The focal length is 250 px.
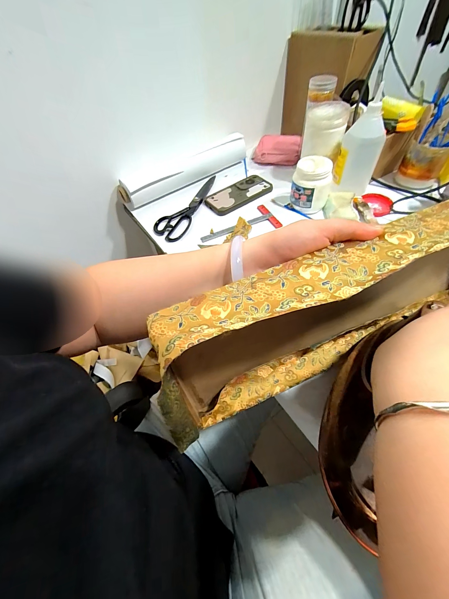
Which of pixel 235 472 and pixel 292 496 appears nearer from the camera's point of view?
pixel 292 496

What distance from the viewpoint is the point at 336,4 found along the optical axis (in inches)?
23.90

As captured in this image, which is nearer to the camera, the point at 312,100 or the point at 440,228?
the point at 440,228

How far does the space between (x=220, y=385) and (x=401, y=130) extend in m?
0.631

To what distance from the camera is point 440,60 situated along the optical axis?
1025mm

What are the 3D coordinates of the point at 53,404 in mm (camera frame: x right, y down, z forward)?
(-133, 82, 193)

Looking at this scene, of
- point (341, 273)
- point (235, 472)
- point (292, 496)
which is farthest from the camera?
point (235, 472)

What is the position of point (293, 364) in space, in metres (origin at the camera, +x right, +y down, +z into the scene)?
(0.093, 0.087, 0.333)

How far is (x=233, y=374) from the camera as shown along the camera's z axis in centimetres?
30.7

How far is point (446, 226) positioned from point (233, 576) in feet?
1.555

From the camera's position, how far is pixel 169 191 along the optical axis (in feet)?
2.125

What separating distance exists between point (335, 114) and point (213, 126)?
39.6 cm

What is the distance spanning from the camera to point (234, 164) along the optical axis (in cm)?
71.2

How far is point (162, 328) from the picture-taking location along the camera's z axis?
0.681 ft

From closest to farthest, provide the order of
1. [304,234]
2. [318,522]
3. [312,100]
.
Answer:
1. [304,234]
2. [318,522]
3. [312,100]

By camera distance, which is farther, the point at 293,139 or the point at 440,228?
the point at 293,139

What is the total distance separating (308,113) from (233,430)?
658 millimetres

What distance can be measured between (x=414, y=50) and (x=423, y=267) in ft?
3.770

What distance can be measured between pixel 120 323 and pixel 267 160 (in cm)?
61.4

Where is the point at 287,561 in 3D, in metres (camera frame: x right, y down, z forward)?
(0.082, 0.337, 0.318)

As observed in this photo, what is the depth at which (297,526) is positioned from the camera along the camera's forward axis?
34.5cm

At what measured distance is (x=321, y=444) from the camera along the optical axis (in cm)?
24.5

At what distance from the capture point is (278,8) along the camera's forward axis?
52.6 cm
